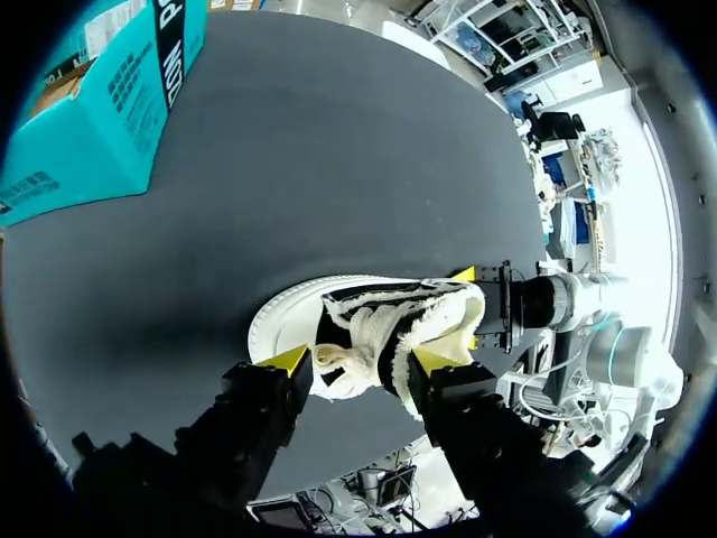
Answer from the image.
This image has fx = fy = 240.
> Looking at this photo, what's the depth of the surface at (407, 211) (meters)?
0.278 m
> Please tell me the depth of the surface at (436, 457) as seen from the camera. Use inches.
52.9 in
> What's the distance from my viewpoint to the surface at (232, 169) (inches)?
7.3 in
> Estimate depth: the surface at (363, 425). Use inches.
9.1 in
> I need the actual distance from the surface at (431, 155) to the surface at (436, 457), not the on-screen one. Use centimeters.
205.2 cm
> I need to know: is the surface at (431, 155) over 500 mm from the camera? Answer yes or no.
no
